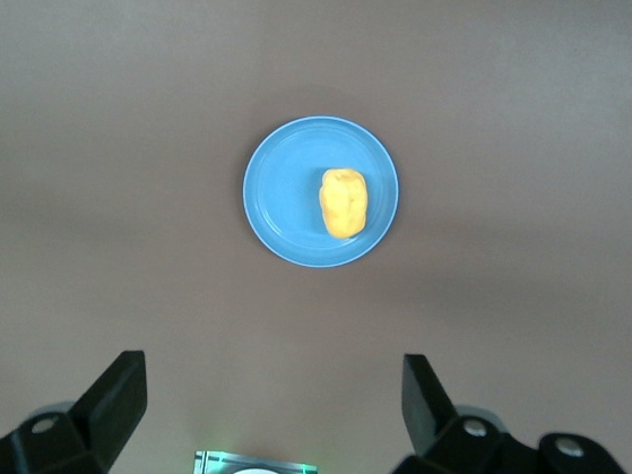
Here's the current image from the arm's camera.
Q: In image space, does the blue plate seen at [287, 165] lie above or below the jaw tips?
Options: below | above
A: above
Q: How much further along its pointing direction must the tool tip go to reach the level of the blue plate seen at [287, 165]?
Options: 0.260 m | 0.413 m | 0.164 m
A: 0.413 m
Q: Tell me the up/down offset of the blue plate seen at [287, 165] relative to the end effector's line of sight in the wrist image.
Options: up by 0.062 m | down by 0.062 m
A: up by 0.062 m
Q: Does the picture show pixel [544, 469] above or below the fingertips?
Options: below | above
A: below
